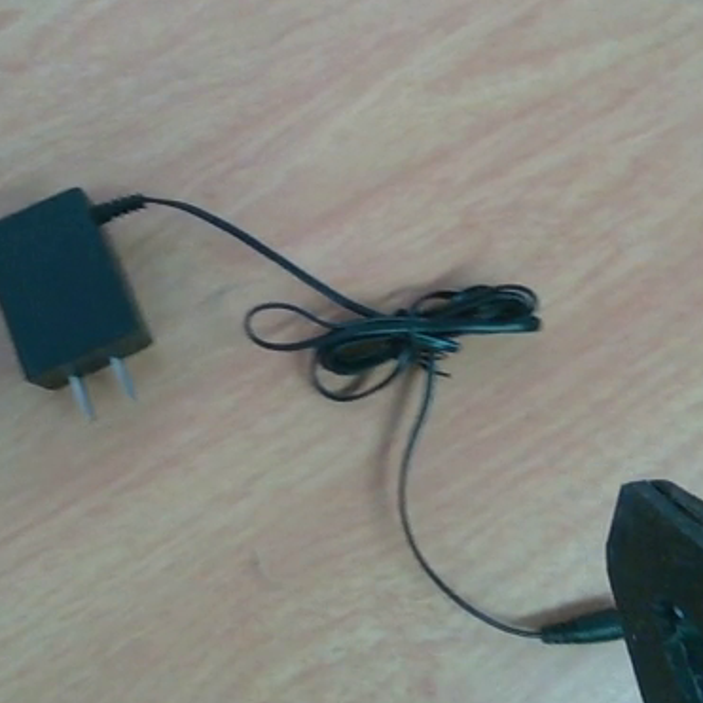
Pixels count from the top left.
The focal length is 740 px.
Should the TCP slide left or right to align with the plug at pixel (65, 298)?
left
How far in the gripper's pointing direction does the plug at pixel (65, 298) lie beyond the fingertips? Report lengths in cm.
11.1
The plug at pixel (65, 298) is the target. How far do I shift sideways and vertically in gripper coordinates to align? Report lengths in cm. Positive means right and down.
(-6.7, 3.0)
